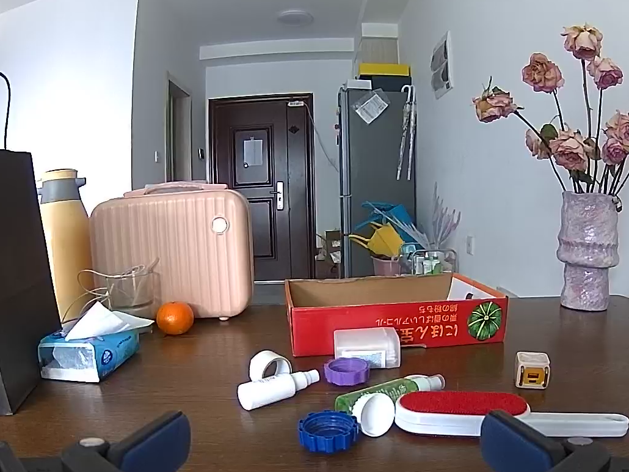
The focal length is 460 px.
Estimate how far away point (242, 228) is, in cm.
78.3
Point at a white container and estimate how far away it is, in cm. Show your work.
Pixel: (367, 348)
Edge pixels: (334, 348), (400, 348)
Span in the image = 400 − 334 = 66 px
Real span ≈ 8.3 cm
Distance from the camera = focal length × real span / span in the image = 460 × 8.3 / 66 = 57.8 cm
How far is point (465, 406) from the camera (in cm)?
40.7
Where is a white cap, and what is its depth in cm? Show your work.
Pixel: (377, 416)
Edge pixels: (358, 422), (394, 404)
Span in the image = √((394 − 358)² + (422 − 404)²) = 40 px
Real span ≈ 3.8 cm
Distance from the camera = focal length × real span / span in the image = 460 × 3.8 / 40 = 43.7 cm
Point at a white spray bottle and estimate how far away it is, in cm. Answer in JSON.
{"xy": [275, 388], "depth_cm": 48.1}
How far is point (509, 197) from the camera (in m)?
1.680
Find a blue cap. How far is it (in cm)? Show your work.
Pixel: (327, 431)
Edge pixels: (299, 436), (358, 427)
Span in the image = √((358 − 299)² + (436 − 427)²) = 60 px
Real span ≈ 5.3 cm
Distance from the camera = focal length × real span / span in the image = 460 × 5.3 / 60 = 40.6 cm
